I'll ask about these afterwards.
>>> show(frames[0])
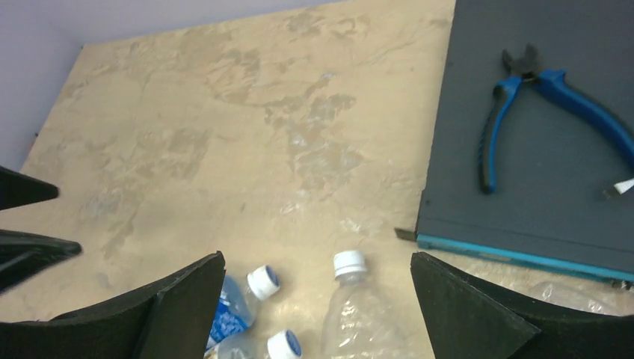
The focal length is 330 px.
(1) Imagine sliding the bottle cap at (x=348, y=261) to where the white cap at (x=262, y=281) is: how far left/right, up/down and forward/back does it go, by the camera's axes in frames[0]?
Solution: Left by 8.4 cm, down by 2.3 cm and forward by 1.7 cm
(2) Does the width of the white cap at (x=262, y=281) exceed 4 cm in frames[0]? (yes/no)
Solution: No
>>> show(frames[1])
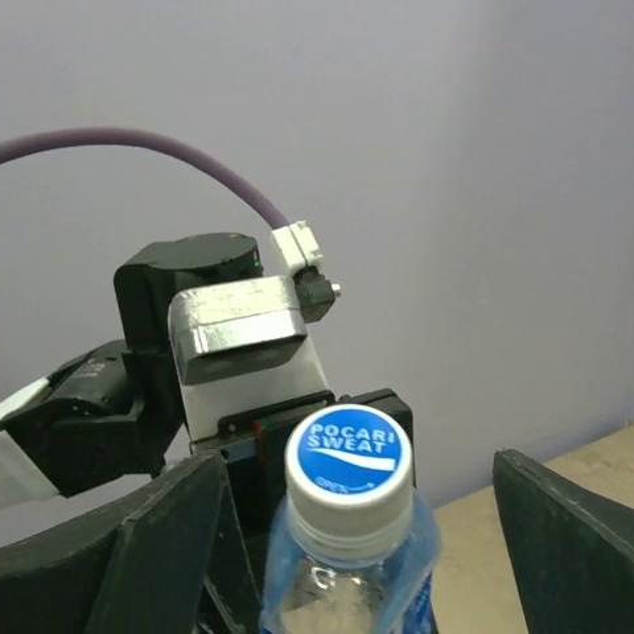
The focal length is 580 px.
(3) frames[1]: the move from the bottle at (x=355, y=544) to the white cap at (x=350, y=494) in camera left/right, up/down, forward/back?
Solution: Left by 0.1 cm, up by 1.4 cm and back by 0.8 cm
